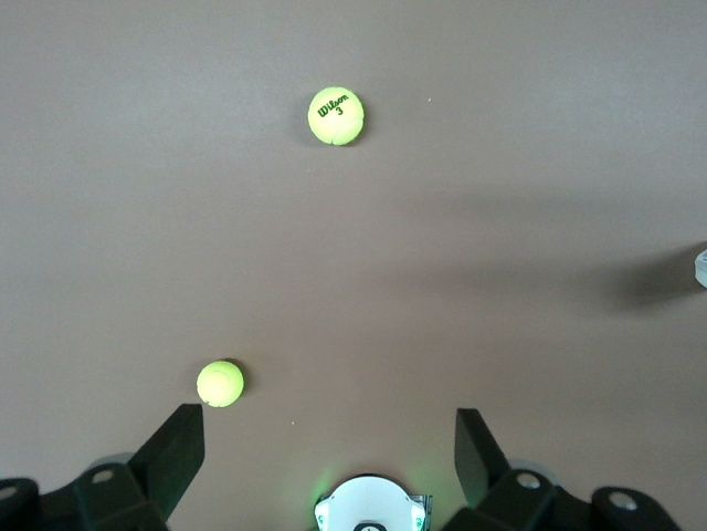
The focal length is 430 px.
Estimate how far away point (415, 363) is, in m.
0.663
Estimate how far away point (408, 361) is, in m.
0.662
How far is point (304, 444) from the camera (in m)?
0.710
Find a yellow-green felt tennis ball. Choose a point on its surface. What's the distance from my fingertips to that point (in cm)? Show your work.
Where the fingertips would meet: pixel (330, 432), depth ≈ 16.4 cm
Yellow-green felt tennis ball: pixel (335, 116), depth ≈ 51.0 cm
Forward = object depth - fingertip depth = 51.0 - 16.4 = 34.6 cm
Right of the fingertips ≈ -1.5 cm
Down from the fingertips ≈ -24.5 cm
Distance = √(forward² + right² + down²) = √(34.6² + (-1.5)² + (-24.5)²) = 42.4 cm
